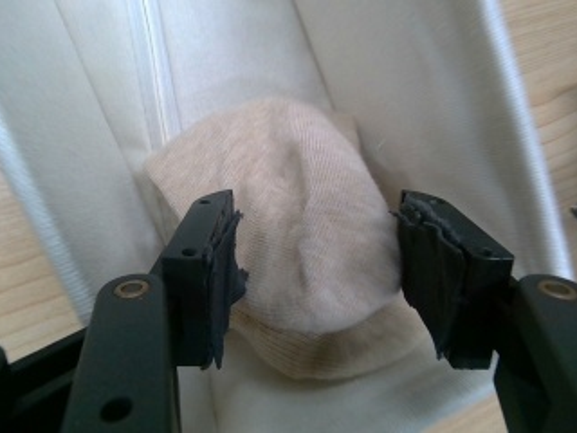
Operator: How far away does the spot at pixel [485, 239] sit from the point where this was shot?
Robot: 7.8 cm.
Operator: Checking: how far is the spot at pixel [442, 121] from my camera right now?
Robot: 11.3 cm.
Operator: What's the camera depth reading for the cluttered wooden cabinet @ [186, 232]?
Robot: Not visible.
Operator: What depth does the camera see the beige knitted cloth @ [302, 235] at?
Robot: 10.3 cm.
